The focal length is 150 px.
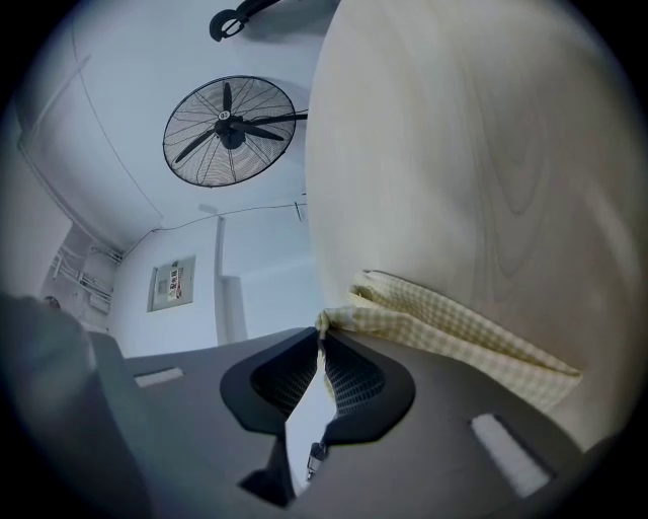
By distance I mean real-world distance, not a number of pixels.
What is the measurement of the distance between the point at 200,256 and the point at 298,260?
829 mm

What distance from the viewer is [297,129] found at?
0.97 meters

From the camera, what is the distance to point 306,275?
3.979 feet

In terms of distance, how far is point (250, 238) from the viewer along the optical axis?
124.2 centimetres

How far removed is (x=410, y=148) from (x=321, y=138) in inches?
7.37

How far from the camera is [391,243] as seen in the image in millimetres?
127

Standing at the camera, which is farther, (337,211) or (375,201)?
(337,211)

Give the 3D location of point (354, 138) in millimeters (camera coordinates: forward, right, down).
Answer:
(129, 29, -115)

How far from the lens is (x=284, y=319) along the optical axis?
3.380 ft

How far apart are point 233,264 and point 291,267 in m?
0.48

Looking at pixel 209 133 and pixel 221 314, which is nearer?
pixel 209 133

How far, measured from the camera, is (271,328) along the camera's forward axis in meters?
0.99

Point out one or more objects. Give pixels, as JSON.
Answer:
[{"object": "wall panel", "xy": [169, 285]}]

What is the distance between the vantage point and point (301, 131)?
994mm

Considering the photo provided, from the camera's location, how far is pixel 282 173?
4.027ft

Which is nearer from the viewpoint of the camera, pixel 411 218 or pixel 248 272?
pixel 411 218

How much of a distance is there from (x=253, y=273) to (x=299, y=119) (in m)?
1.13

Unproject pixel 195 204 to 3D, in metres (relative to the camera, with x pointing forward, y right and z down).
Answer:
(1.137, -1.206, -0.470)
